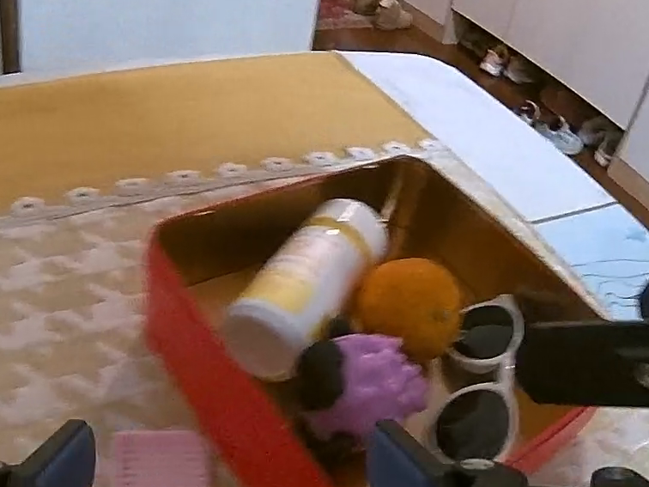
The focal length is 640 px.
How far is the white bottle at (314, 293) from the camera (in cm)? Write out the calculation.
Physical size ~ 4.2 cm
Opposite edges: (269, 258), (339, 313)
Size in the image = sqrt((339 - 269)**2 + (313 - 258)**2) = 89 px
Distance from the camera = focal length * physical size / size in the image = 640 * 4.2 / 89 = 30.2 cm
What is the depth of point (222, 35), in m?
1.32
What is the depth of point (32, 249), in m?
0.37
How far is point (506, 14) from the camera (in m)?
2.20
